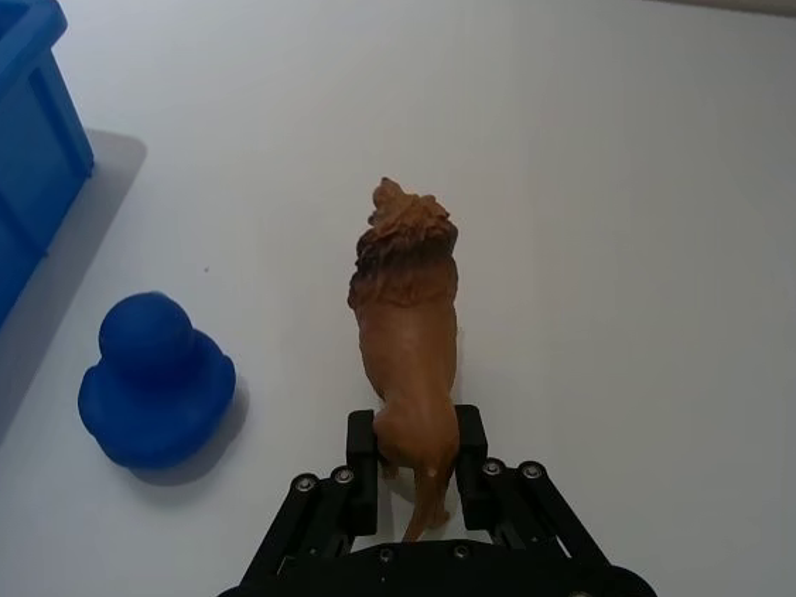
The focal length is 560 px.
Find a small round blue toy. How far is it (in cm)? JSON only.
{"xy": [157, 378], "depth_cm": 16.7}
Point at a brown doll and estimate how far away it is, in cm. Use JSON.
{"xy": [407, 314], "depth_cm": 16.7}
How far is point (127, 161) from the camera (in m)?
0.266
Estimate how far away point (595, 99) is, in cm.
33.3
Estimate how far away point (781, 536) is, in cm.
18.8
